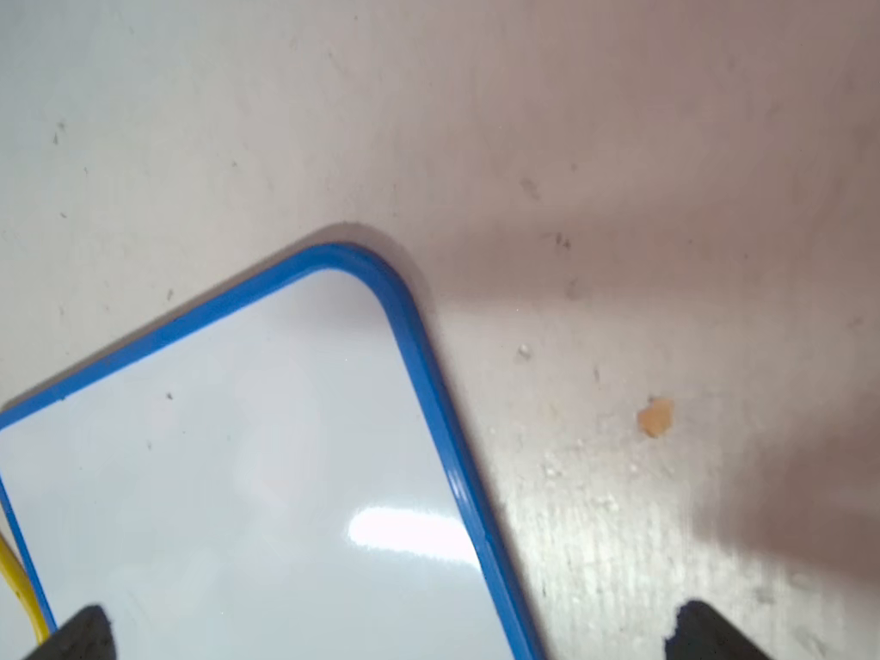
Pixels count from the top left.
How far would the fingers have to move in a straight line to touch the blue-rimmed whiteboard at (272, 490)?
(A) 84 millimeters (B) 132 millimeters
A
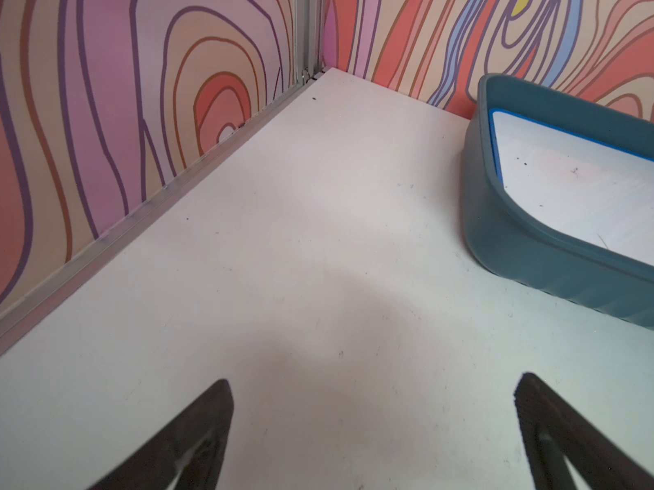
How far would the fingers have to move in a straight line to touch the whiteboard at (608, 203)?
(A) 301 millimeters (B) 177 millimeters (C) 513 millimeters
A
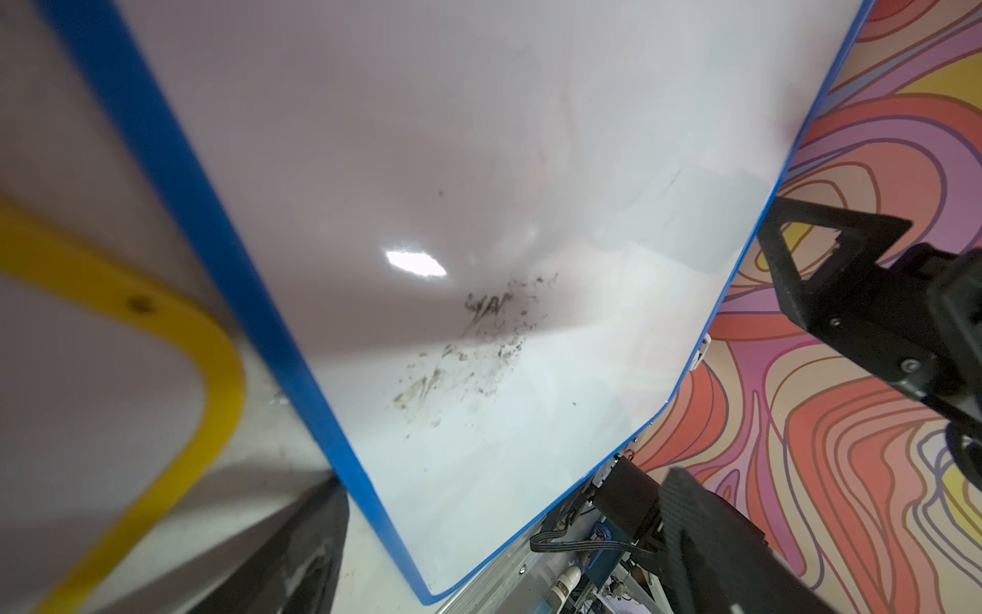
How far would the fingers have to move in a straight line to touch the whiteboard at (424, 159)?
(A) 129 millimeters (B) 83 millimeters
B
